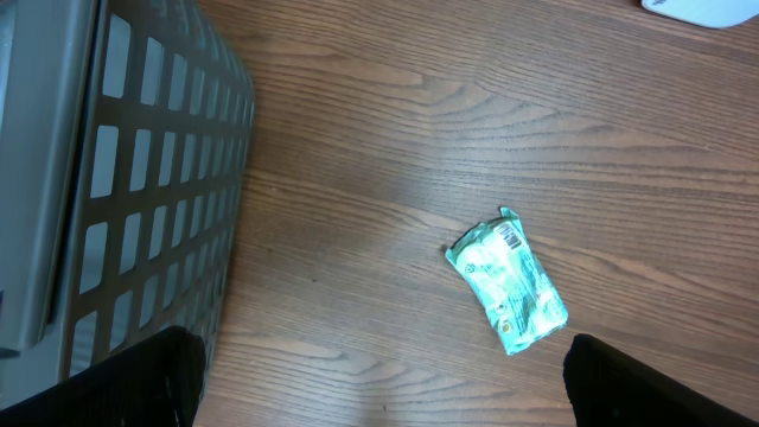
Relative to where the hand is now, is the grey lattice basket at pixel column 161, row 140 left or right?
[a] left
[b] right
a

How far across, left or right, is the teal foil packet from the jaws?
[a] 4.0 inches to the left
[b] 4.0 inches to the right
b

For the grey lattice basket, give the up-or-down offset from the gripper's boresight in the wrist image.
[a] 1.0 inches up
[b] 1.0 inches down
a

